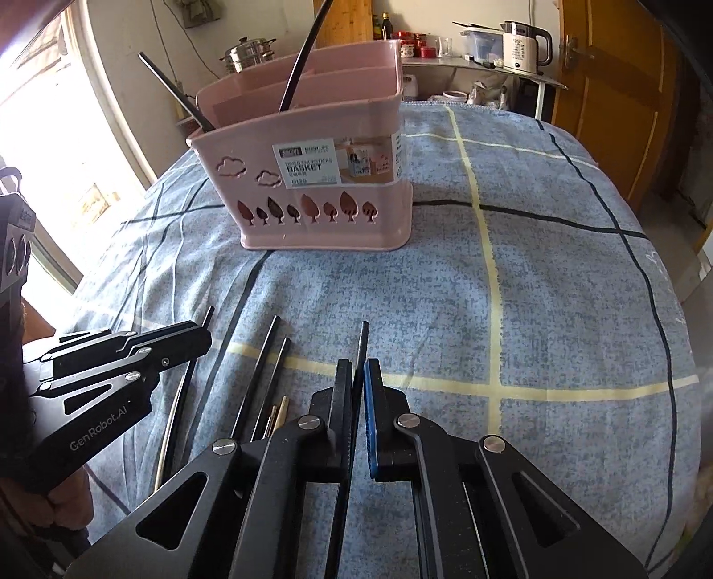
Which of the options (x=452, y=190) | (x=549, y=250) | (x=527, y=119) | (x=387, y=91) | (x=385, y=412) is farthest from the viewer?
(x=527, y=119)

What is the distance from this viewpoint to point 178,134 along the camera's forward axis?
3.466ft

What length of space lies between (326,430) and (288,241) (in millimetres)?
166

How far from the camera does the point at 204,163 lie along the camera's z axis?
0.156 metres

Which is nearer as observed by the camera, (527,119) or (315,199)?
(315,199)

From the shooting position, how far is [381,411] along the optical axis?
0.082 meters

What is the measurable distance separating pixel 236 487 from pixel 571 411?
0.161m

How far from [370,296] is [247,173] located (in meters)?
0.117

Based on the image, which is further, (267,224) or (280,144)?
(267,224)

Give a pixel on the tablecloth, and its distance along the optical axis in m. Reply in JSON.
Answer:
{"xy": [534, 288], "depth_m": 0.154}

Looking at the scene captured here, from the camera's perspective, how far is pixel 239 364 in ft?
0.523

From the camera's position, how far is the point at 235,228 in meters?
0.243

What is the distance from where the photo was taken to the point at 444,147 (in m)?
0.276

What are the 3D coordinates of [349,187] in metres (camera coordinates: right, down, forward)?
(-0.003, -0.070, 0.162)

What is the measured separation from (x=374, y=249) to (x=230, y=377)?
132mm

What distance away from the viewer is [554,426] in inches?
4.19

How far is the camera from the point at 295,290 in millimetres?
185

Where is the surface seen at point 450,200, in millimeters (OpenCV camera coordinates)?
(83, -86, 216)

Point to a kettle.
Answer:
[521, 50]

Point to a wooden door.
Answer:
(611, 89)
